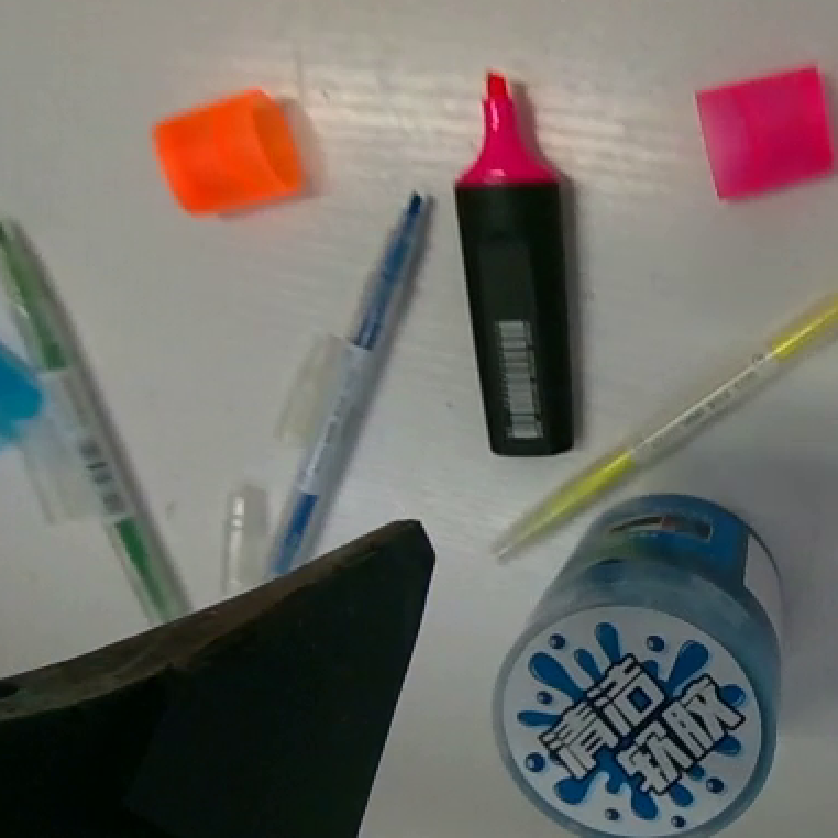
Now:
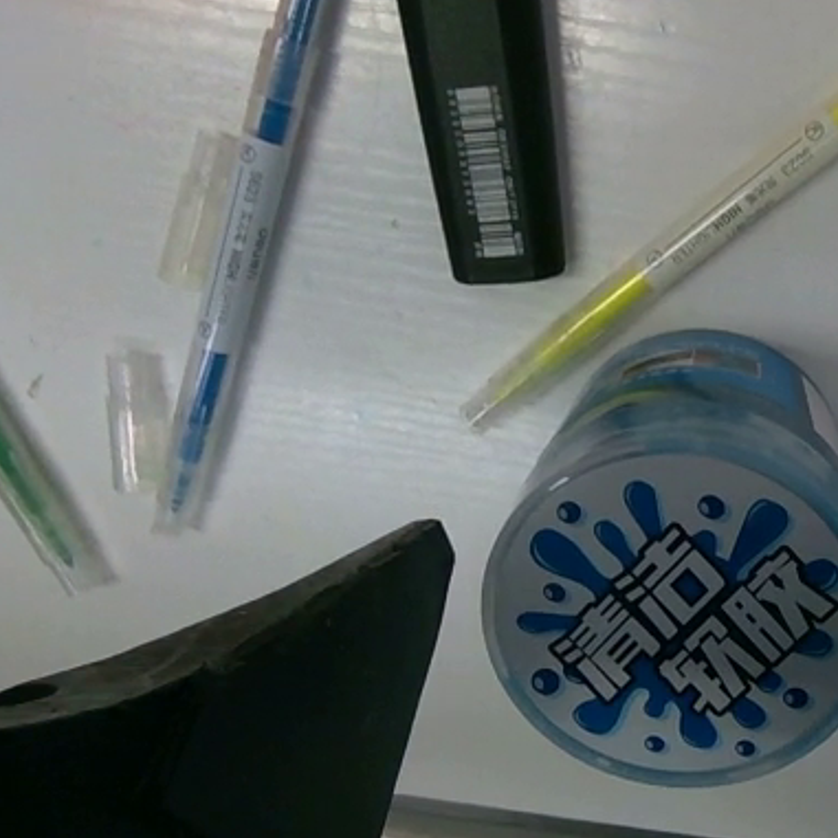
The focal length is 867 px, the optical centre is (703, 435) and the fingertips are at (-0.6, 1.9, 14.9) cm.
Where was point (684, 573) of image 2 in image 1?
[635, 689]
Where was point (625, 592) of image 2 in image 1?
[594, 700]
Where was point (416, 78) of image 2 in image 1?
[473, 311]
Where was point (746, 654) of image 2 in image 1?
[679, 750]
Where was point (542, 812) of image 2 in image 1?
out of view
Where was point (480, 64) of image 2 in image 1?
[518, 306]
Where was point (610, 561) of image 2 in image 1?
[584, 678]
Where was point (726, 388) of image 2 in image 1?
[678, 552]
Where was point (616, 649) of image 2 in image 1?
[587, 741]
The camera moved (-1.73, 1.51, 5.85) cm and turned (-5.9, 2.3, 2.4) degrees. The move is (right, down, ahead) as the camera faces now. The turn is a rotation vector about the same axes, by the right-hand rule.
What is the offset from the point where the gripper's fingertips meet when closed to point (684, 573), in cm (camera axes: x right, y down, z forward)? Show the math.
In image 1: (635, 689)
Lens distortion: small
With the camera's turn undone = (635, 689) rotated by (5.9, -2.3, -2.4) degrees = (611, 599)
Shift in x = 611 − 684 = -73 px
Pixels from centre = 611 − 703 = -92 px
Depth = (focal length × move right − pixels from centre × move ahead) / shift = (867 × (-1.73) − (-92) × 5.85) / (-73) = (-1499.91 − (-538.2)) / (-73) = -961.71 / (-73) = 13.2 cm
Right of the camera = (x − centre x) × depth / focal length = (684 − 703) × 13.2 / 867 = -0.3 cm
Down from the camera = (y − centre y) × depth / focal length = (573 − 435) × 13.2 / 867 = 2.1 cm
From the fingertips = (right, down, depth) − fingertips = (-0.3, 2.1, 13.2) − (-0.6, 1.9, 14.9) = (0.3, 0.2, -1.7) cm
If I closed now, would that point be between the fingertips? maybe
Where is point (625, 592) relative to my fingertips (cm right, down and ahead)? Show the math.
In image 1: (594, 700)
Lens distortion: small
With the camera's turn undone = (594, 700) rotated by (5.9, -2.3, -2.4) degrees = (571, 611)
Shift in x = 571 − 625 = -54 px
Pixels from centre = 571 − 703 = -132 px
Depth = (focal length × move right − pixels from centre × move ahead) / shift = (867 × (-1.73) − (-132) × 5.85) / (-54) = (-1499.91 − (-772.2)) / (-54) = -727.71 / (-54) = 13.5 cm
Right of the camera = (x − centre x) × depth / focal length = (625 − 703) × 13.5 / 867 = -1.2 cm
Down from the camera = (y − centre y) × depth / focal length = (592 − 435) × 13.5 / 867 = 2.4 cm
From the fingertips = (right, down, depth) − fingertips = (-1.2, 2.4, 13.5) − (-0.6, 1.9, 14.9) = (-0.6, 0.5, -1.4) cm
If I closed now, would that point be between the fingertips? yes
